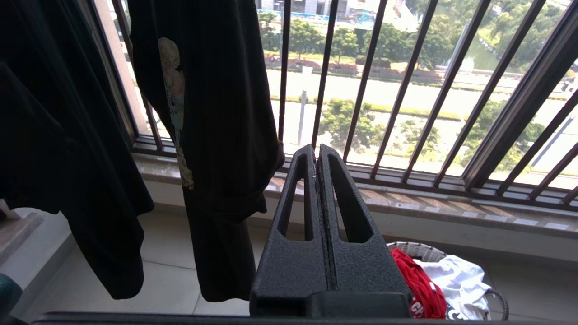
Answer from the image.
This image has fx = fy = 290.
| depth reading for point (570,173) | 44.5 in. |
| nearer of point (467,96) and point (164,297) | Point (467,96). |
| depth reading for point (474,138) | 42.4 in. |
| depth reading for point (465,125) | 39.9 in. |
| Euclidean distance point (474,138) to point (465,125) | 4.2 in. |
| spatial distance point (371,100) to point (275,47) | 14.6 in. |
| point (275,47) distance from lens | 37.2 in. |
